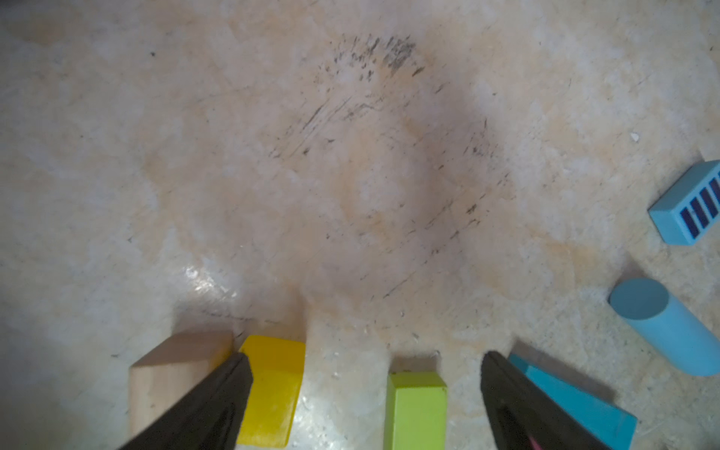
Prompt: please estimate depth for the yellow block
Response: approximately 11.5cm

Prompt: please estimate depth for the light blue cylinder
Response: approximately 15.7cm

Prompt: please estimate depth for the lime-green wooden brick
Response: approximately 13.2cm

